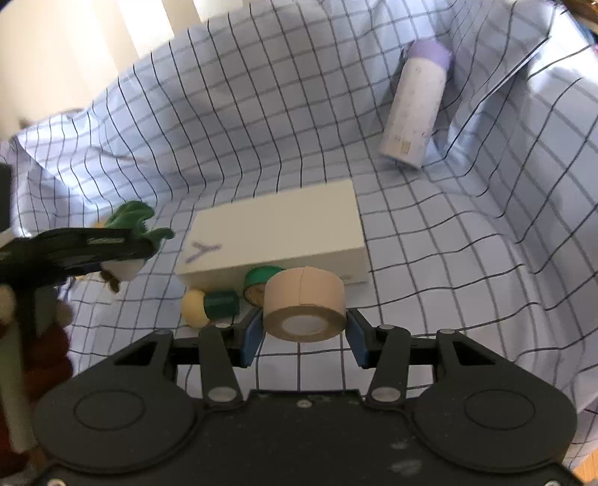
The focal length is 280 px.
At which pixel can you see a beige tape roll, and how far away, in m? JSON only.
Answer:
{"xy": [304, 308], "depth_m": 0.116}

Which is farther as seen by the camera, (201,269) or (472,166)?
(472,166)

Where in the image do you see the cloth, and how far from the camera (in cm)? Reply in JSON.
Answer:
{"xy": [261, 111], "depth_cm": 36.2}

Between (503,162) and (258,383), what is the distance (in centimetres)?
31.7

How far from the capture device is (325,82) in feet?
1.094

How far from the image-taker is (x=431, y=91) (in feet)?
0.886

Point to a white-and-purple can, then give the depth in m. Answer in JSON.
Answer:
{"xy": [415, 104], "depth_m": 0.282}

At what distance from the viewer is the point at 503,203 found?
24.4cm

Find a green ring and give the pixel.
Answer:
[259, 279]

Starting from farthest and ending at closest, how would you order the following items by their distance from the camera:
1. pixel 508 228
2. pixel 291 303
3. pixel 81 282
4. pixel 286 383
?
pixel 81 282, pixel 508 228, pixel 286 383, pixel 291 303

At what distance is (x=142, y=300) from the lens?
0.287m

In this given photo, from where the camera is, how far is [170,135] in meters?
0.369

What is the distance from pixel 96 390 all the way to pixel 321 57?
39.7 centimetres

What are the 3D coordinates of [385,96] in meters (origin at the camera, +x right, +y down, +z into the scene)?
(0.108, -0.205, 0.331)

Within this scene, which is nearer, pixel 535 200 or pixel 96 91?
pixel 535 200

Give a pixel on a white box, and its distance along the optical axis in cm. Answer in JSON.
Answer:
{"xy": [274, 235], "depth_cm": 23.4}

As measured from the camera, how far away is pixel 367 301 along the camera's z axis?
0.224 meters

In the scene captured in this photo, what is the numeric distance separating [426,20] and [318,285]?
0.384m

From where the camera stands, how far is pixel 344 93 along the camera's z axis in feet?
1.117

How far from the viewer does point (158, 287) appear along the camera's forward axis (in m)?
0.297

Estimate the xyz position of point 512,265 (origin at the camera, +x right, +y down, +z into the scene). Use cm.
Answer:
(17.7, 1.6, 19.2)

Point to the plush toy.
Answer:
[130, 221]

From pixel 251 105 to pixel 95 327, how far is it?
1.208 feet
